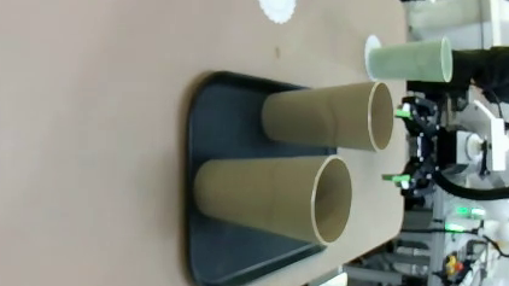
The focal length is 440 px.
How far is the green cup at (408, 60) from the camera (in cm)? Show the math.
Physical size ≈ 7.4 cm
Edge pixels: (407, 80), (409, 42)
Size in the image = √((409 − 407)² + (80 − 42)²) = 38 px
Distance from the camera = focal length × physical size / size in the image = 440 × 7.4 / 38 = 85.7 cm
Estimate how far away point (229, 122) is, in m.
0.524
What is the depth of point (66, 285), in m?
0.343
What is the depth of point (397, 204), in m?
1.041
